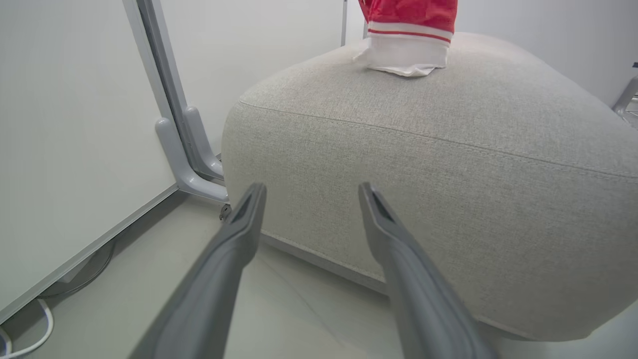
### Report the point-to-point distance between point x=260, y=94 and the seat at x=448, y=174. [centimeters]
Estimated: 26.9 centimetres.

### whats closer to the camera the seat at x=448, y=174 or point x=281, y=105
The seat at x=448, y=174 is closer to the camera.

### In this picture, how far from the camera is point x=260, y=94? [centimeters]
Roughly 35.7 centimetres.

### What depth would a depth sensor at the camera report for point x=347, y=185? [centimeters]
Somewhere near 29.3 centimetres.

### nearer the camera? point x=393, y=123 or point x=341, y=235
Point x=393, y=123 is the nearer one.

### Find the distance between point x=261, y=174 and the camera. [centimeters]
Its depth is about 35.2 centimetres.

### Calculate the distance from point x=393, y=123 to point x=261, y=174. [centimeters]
Close to 19.3 centimetres.

